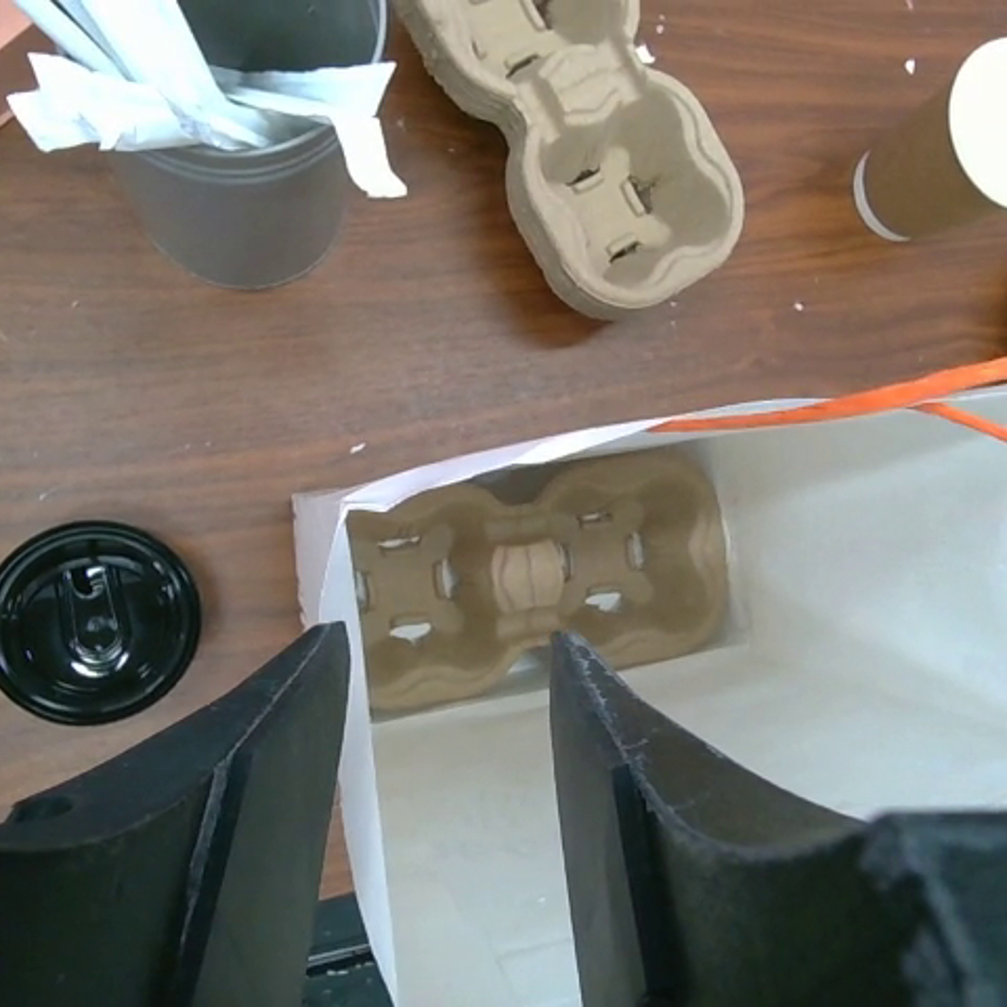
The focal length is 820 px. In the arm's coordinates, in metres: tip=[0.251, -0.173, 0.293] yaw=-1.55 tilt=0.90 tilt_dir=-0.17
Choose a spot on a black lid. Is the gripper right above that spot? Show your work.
Black lid: pixel (89, 613)
Going straight down, the gripper lands at: (339, 577)
Gap right in the image ≈ -0.114 m
Gap up in the image ≈ -0.016 m
Image right, in the arm's axes = (cos(yaw), sin(yaw)) = (cos(-1.55), sin(-1.55)) = (0.021, -1.000)
Image up, in the arm's axes = (-sin(yaw), cos(yaw)) = (1.000, 0.021)
Move = gap right * image right + gap up * image up = -0.114 * (0.021, -1.000) + (-0.016) * (1.000, 0.021) = (-0.018, 0.114) m
Goal = tip + move = (0.251, -0.173) + (-0.018, 0.114) = (0.233, -0.059) m
Length of the move = sqrt((-0.018)^2 + 0.114^2) = 0.115 m
Lined up (within 0.02 m)? 0.115 >= 0.02, so no
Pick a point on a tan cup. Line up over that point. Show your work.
Tan cup: pixel (1003, 137)
Going straight down, the gripper lands at: (339, 577)
Gap right in the image ≈ 0.325 m
Gap up in the image ≈ 0.228 m
Image right, in the arm's axes = (cos(yaw), sin(yaw)) = (cos(-1.55), sin(-1.55)) = (0.021, -1.000)
Image up, in the arm's axes = (-sin(yaw), cos(yaw)) = (1.000, 0.021)
Move = gap right * image right + gap up * image up = 0.325 * (0.021, -1.000) + 0.228 * (1.000, 0.021) = (0.235, -0.320) m
Goal = tip + move = (0.251, -0.173) + (0.235, -0.320) = (0.486, -0.493) m
Length of the move = sqrt(0.235^2 + (-0.320)^2) = 0.397 m
Lined up before the move (within 0.02 m)? 0.397 >= 0.02, so no
